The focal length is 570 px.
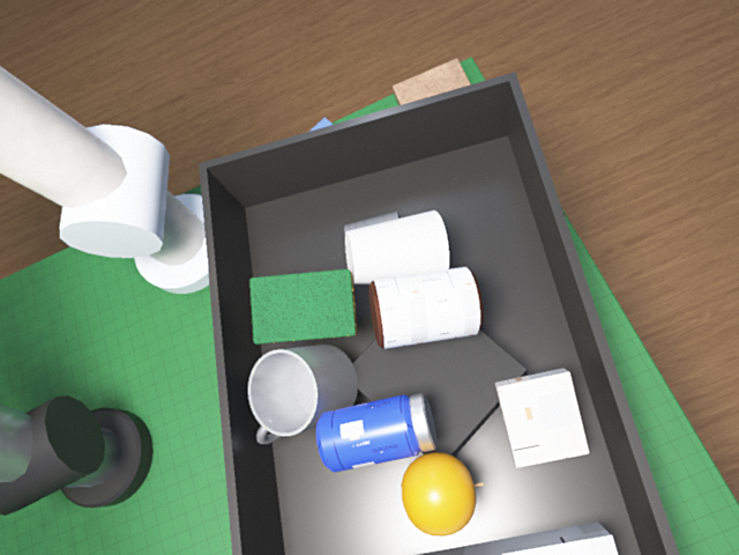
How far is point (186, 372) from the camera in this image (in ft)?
2.498

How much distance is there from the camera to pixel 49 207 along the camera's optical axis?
66.79 inches

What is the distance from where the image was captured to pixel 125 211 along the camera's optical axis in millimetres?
610

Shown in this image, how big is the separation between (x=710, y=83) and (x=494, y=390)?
1.189 m

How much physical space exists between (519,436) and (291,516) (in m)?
0.285

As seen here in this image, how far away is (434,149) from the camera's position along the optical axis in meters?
0.768

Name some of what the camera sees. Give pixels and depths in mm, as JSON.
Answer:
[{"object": "cup", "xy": [397, 248], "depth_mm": 631}, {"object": "mug", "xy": [293, 389], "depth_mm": 684}, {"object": "sponge", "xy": [303, 306], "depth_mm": 632}, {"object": "can", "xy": [425, 308], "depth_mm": 576}]

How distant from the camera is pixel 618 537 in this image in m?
0.595

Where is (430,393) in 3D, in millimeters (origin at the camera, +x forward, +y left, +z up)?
(630, -67, -128)

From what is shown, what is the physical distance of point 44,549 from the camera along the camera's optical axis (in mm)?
725

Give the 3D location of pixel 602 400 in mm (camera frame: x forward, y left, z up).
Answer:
(588, -240, -127)

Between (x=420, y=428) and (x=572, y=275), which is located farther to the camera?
(x=572, y=275)

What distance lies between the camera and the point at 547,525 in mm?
612

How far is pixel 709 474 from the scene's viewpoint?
598mm

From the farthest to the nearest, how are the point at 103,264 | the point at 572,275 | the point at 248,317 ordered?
the point at 103,264, the point at 248,317, the point at 572,275

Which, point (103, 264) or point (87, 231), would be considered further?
point (103, 264)

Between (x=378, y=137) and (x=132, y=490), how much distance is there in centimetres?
53.7

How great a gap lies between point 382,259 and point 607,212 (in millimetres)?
899
